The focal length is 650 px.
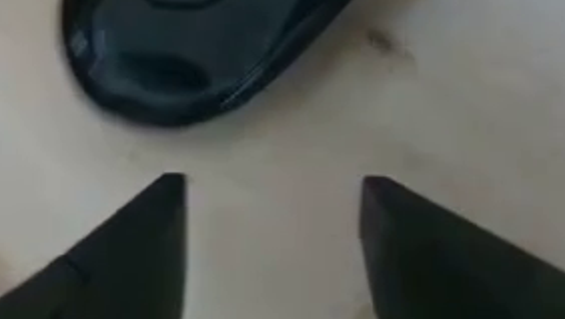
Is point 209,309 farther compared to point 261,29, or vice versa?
point 209,309

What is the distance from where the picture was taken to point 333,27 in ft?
0.414

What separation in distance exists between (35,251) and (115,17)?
6.6cm

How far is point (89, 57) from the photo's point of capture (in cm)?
12.2

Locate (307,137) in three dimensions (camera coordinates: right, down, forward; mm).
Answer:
(5, -5, 130)

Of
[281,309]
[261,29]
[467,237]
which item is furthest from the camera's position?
[281,309]

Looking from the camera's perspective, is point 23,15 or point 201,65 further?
point 23,15

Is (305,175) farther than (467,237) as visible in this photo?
Yes

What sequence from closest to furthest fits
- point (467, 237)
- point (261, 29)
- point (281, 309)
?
point (467, 237), point (261, 29), point (281, 309)

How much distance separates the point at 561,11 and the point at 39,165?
115mm

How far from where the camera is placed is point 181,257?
9.5 centimetres

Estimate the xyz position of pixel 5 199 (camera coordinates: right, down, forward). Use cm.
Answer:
(-6.8, 1.0, 15.4)

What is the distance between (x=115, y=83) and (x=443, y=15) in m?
0.063

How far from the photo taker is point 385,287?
9.7cm

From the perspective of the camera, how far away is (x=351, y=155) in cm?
12.8

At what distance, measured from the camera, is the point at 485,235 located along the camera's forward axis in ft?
0.281

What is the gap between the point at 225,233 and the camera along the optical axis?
0.452 feet

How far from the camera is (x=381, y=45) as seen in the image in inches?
4.89

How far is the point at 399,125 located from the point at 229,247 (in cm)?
4.3

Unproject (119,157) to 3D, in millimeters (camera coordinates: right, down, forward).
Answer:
(-37, -1, 143)

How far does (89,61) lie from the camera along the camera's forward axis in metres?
0.123

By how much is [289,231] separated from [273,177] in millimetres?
11
